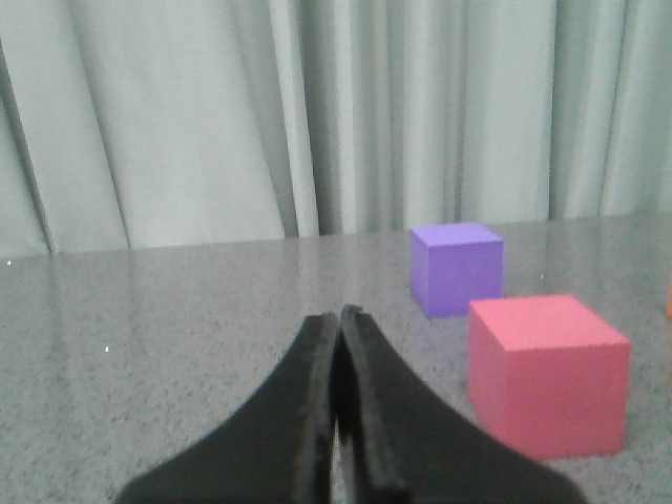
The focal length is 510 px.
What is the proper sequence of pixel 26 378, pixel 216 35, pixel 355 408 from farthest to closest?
pixel 216 35 → pixel 26 378 → pixel 355 408

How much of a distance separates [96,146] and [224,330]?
0.348 meters

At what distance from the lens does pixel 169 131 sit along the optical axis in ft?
2.105

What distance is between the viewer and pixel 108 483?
10.01 inches

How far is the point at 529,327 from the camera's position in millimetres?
263

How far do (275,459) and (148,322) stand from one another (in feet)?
1.346

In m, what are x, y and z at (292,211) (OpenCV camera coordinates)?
(-0.060, -0.023, 0.691)

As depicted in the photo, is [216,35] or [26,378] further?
[216,35]

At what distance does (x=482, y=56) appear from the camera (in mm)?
654

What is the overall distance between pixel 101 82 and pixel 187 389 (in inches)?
17.56

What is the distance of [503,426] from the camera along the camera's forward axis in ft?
0.838

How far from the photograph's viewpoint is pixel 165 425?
297mm

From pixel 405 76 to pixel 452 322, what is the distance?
1.189 ft

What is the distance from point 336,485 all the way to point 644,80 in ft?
2.120

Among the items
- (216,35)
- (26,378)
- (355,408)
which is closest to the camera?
(355,408)

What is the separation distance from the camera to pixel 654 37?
2.112 ft

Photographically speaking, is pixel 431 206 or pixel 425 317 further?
pixel 431 206

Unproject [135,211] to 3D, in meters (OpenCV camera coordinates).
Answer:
(-0.258, -0.022, 0.665)

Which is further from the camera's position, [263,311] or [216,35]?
[216,35]

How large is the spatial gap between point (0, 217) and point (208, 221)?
25.0 centimetres

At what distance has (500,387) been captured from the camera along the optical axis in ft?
0.837

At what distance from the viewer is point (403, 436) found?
66 mm

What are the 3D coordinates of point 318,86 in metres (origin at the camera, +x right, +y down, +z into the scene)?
(-0.023, -0.180, 0.653)
